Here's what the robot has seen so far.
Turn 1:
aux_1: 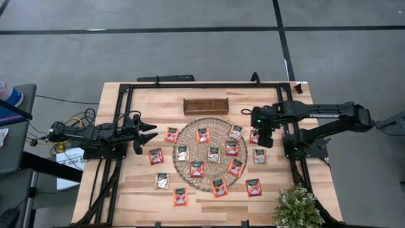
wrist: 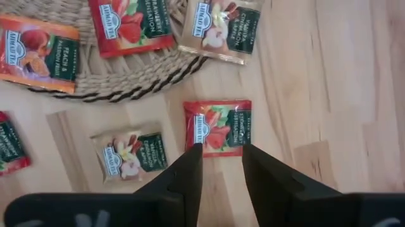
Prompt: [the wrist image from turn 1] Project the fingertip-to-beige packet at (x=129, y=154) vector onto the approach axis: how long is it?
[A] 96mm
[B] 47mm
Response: [A]

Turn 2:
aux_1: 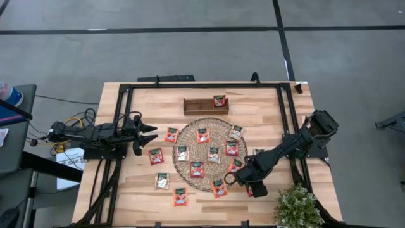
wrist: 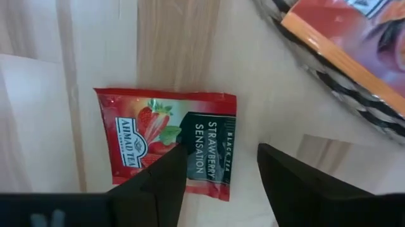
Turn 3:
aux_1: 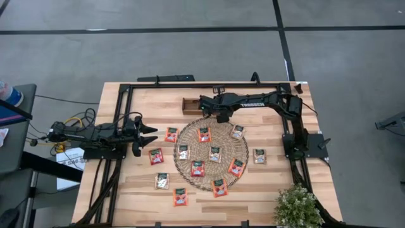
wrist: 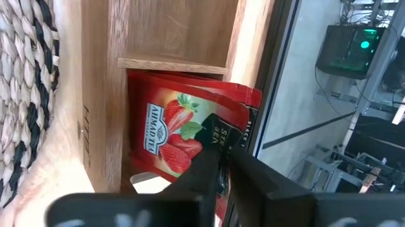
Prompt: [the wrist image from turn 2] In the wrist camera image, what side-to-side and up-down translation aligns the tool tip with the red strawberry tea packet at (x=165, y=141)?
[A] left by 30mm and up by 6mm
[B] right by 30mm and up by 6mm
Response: [A]

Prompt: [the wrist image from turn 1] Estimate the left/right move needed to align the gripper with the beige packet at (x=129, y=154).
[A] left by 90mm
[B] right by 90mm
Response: [A]

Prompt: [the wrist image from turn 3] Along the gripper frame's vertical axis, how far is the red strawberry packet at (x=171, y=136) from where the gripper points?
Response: up by 6mm

